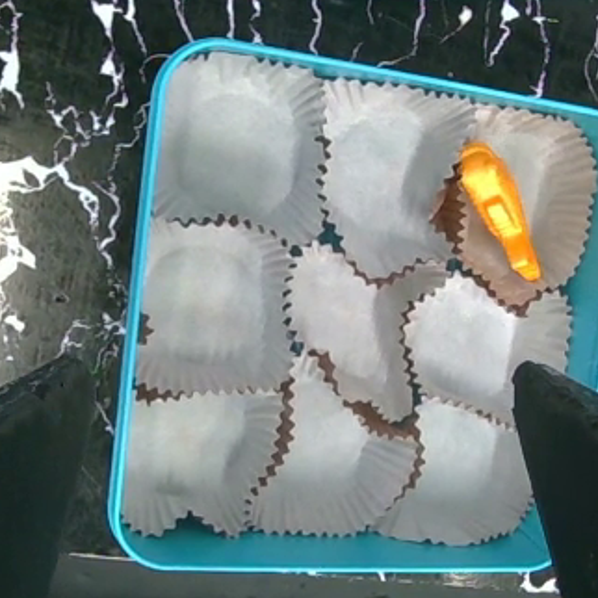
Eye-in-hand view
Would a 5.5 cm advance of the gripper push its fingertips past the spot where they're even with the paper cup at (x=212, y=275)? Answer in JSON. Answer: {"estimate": false}
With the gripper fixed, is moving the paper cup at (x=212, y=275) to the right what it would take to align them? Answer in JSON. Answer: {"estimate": true}
